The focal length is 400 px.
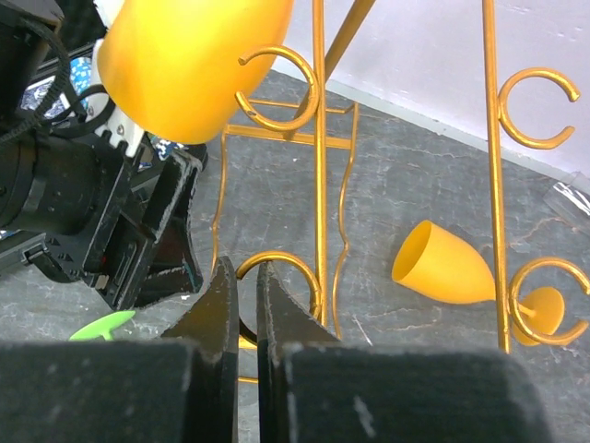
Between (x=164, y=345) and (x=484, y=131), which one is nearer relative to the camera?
(x=164, y=345)

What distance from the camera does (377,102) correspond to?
23.51 inches

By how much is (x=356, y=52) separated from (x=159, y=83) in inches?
16.96

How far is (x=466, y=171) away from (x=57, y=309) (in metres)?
0.570

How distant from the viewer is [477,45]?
0.486 m

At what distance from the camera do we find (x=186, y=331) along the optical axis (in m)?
0.080

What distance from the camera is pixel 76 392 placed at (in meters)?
0.030

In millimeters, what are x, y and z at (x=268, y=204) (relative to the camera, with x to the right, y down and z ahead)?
(-36, -23, 528)

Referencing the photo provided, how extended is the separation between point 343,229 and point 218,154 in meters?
0.195

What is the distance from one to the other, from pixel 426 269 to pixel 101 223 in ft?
1.180

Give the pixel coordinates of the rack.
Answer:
(319, 166)

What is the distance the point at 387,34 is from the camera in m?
0.512

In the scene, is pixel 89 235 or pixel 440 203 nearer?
pixel 89 235

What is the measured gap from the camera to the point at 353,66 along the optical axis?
58.0 centimetres

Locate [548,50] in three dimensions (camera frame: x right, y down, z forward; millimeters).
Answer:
(276, -187, 463)

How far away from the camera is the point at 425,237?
491 millimetres

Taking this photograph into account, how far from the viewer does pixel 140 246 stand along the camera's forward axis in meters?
0.219

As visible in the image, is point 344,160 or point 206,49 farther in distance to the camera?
point 344,160
